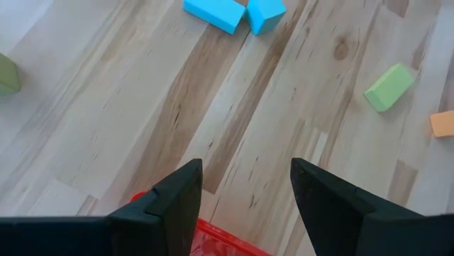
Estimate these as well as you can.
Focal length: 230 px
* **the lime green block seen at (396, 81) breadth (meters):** 0.031
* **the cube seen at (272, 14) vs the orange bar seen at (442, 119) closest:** cube
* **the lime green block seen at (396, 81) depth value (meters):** 0.275
